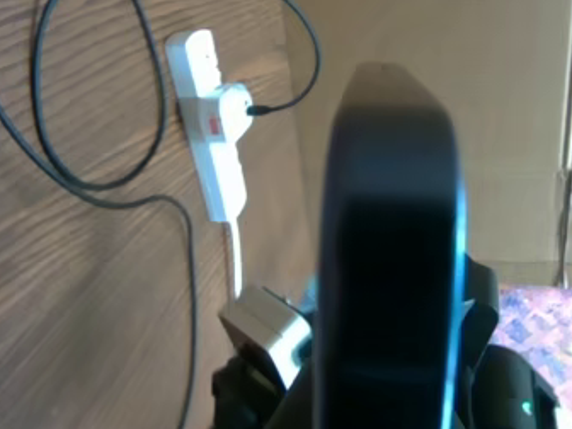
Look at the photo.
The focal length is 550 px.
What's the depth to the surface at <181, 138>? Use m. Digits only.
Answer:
0.555
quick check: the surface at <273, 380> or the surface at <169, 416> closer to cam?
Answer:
surface at <273, 380>
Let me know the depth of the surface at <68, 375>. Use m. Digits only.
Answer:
0.415
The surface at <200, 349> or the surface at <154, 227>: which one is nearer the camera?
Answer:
surface at <154, 227>
